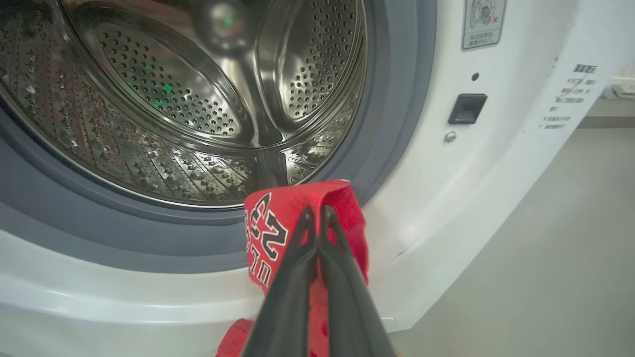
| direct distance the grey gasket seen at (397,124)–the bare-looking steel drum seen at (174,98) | 495 mm |
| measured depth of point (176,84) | 471 mm |
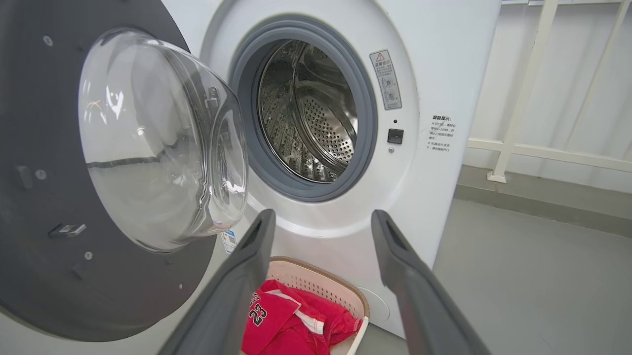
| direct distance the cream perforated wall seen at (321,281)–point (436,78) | 483 mm |
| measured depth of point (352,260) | 529 mm |
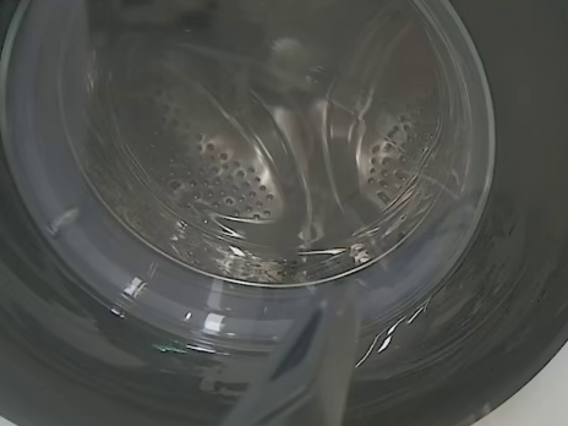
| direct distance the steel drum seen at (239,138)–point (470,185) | 178 mm |
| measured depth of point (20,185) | 463 mm |
